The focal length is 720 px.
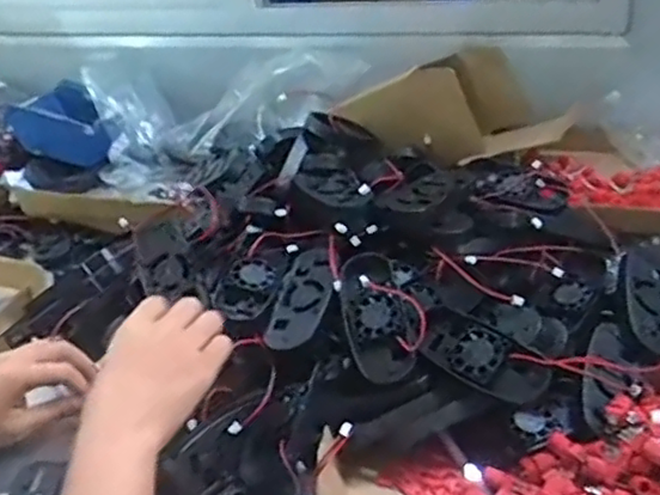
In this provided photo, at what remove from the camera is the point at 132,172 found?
963 millimetres

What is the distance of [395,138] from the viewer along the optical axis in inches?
35.78

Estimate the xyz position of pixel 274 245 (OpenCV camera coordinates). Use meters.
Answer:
(-0.052, -0.002, 0.682)

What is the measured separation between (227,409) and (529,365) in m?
0.24

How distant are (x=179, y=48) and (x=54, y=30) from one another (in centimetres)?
25.7

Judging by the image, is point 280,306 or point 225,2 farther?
point 225,2

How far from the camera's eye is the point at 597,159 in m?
0.96

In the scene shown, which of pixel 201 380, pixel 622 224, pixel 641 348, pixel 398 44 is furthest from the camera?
pixel 398 44

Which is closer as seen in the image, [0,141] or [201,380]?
[201,380]

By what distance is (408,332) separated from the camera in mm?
583

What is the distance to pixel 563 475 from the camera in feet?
1.75

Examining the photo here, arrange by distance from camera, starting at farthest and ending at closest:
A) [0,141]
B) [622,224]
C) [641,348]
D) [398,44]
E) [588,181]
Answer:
[0,141] > [398,44] > [588,181] > [622,224] > [641,348]

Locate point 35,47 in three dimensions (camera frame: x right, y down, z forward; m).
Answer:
(-0.479, -0.326, 1.191)

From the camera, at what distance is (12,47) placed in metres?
1.21

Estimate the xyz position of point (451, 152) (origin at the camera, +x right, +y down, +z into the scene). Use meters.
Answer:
(0.147, -0.115, 0.870)

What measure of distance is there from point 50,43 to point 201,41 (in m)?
0.27

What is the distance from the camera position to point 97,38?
116.2 centimetres

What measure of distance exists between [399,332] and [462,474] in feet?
0.39

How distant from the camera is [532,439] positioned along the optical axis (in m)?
0.56

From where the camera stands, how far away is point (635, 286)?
63.6 cm

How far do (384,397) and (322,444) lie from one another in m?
0.06

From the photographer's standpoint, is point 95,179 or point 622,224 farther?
point 95,179

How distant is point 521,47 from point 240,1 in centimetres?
39.9
